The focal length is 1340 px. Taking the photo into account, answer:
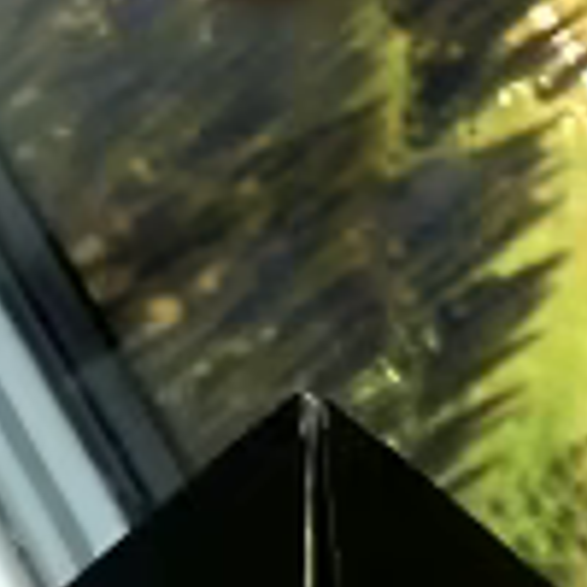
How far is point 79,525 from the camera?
477mm

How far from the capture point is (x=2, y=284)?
0.508m

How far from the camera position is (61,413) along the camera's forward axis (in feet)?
1.607

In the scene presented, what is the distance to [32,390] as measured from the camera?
1.626 ft

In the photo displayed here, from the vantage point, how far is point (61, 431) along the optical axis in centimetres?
48.9

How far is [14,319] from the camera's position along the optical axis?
503mm

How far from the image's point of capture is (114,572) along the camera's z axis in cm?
17.1

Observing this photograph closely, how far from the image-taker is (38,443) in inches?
19.32

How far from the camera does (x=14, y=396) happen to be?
0.498m
